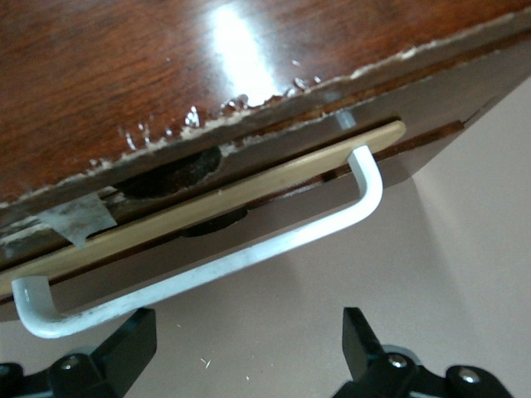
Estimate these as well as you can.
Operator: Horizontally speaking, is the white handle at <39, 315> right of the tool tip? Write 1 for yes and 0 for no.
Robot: 0
